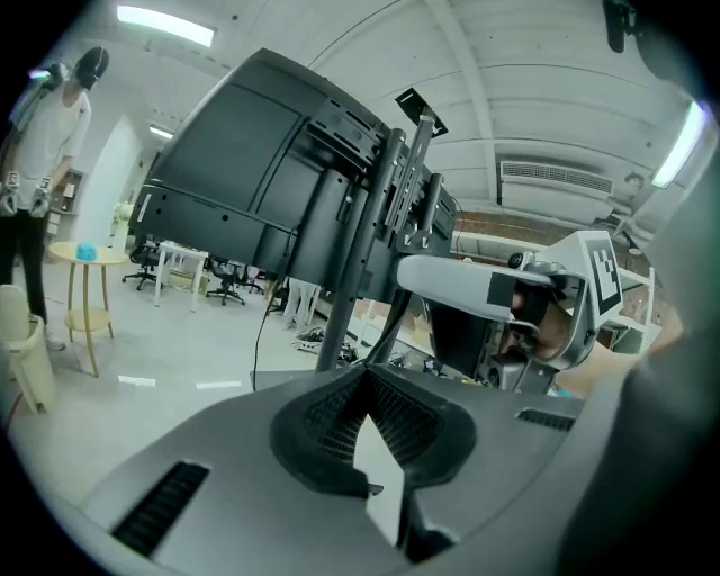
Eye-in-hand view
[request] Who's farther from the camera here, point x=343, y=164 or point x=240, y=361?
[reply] Point x=240, y=361.
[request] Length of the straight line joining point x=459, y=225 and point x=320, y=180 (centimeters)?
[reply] About 253.8 centimetres.
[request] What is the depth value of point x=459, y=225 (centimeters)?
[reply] About 231.1 centimetres.
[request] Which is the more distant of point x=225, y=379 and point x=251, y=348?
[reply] Point x=251, y=348.
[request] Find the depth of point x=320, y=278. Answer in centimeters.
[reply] About 43.0 centimetres.
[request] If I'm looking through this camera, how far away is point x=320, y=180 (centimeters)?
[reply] About 41.5 centimetres.
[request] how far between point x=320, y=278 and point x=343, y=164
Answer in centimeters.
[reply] About 33.8 centimetres.
